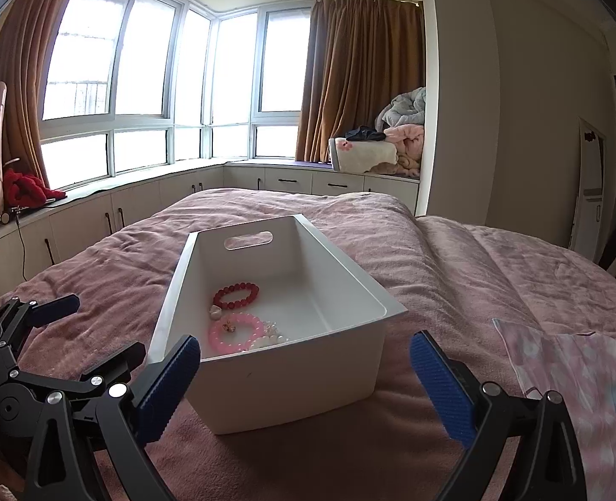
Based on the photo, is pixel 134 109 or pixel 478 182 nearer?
pixel 478 182

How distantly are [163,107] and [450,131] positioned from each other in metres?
2.239

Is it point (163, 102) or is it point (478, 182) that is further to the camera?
point (163, 102)

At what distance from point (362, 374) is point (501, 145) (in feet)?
5.382

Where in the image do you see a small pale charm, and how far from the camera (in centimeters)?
(216, 311), 34.3 centimeters

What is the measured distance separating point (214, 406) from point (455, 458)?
190 mm

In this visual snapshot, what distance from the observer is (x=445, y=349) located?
228 mm

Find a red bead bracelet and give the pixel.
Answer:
[236, 295]

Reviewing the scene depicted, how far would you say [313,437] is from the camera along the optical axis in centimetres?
17.1

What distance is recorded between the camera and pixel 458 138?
114.0 centimetres

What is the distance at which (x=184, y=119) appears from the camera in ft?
6.925

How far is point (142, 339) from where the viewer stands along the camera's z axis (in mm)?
275

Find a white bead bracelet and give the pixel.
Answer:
(269, 340)

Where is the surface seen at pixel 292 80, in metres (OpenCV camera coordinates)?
(-0.143, -1.600, 2.073)

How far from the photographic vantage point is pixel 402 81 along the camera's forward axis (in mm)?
1783

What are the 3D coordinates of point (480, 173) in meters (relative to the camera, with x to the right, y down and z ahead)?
(0.955, -0.432, 1.167)

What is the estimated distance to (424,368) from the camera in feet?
0.298

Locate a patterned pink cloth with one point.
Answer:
(578, 372)

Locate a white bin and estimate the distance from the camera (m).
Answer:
(340, 283), 0.259 m

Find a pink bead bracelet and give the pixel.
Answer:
(235,331)

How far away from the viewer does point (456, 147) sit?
3.800 ft

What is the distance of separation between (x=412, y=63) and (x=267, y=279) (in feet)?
7.445

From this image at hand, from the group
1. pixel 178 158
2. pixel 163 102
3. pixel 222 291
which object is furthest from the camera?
pixel 178 158
